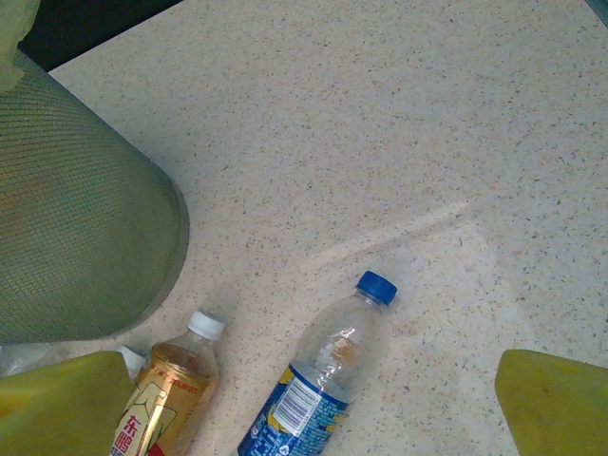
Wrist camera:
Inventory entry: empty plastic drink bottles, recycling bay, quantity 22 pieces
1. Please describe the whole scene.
Plastic bottles lie on a speckled pale surface near the bottom of the view, including a clear one with a blue label and one with a gold and red label. A greenish-grey mesh container is on the left, and yellow-green gripper fingers show at the lower left and right edges.
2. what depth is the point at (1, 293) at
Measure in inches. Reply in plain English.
Along the camera's viewing axis, the point at (1, 293) is 9.1 inches out.
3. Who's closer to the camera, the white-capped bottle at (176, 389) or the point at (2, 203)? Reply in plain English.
Between the white-capped bottle at (176, 389) and the point at (2, 203), the one closer to the camera is the point at (2, 203).
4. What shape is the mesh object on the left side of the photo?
It is round-sided, like a cylinder or a bin with a curved rim.
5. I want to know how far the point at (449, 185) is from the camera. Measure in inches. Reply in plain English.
Measured from the camera, the point at (449, 185) is 13.4 inches away.
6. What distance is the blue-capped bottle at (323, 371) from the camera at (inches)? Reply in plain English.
The blue-capped bottle at (323, 371) lies at roughly 10.7 inches from the camera.
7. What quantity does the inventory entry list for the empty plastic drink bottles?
The entry lists 22 pieces.
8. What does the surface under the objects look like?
It is a pale, off-white surface covered in small dark and brownish speckles.
